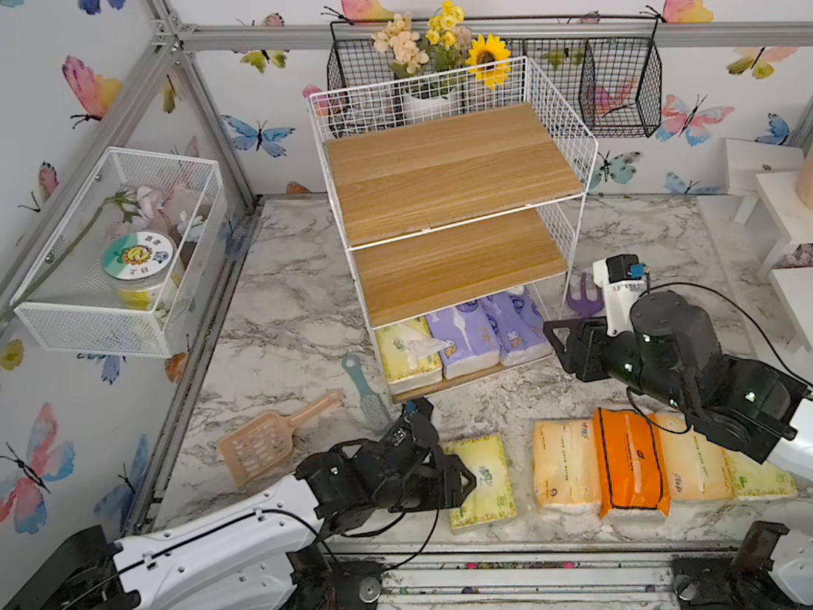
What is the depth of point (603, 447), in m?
0.814
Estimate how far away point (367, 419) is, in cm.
90.7
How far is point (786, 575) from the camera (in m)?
0.614
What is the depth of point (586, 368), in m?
0.615
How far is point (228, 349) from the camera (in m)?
0.996
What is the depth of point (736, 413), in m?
0.492
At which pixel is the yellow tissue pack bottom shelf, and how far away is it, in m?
(410, 349), 0.909 m
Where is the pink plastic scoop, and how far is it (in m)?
(266, 443), 0.888 m
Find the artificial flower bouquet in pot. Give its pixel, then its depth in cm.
(432, 57), 86.5 cm
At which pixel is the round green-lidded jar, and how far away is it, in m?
(137, 263), 0.659 m
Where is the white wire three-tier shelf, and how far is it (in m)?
(463, 188), 0.669 m
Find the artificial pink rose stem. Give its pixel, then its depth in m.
(177, 209), 0.800 m
